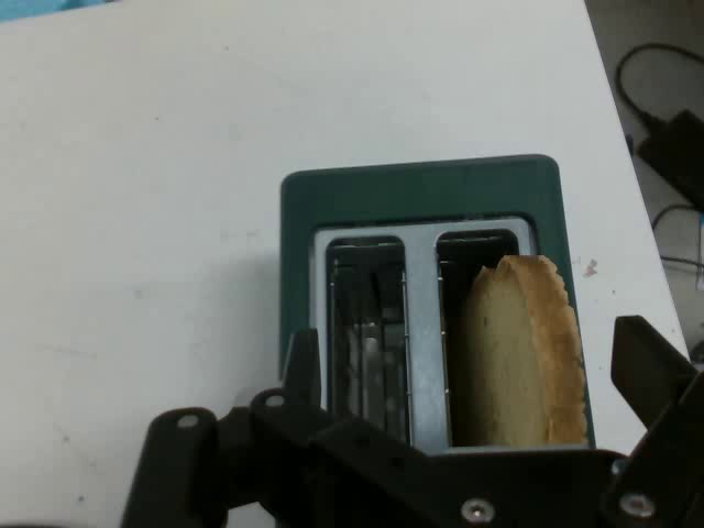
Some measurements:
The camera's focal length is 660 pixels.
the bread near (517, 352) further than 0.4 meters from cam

No.

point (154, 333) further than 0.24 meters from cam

Yes.

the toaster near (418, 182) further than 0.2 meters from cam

Yes.

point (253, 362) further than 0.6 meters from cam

No.

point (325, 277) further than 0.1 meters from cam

Yes.

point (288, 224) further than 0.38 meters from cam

No.

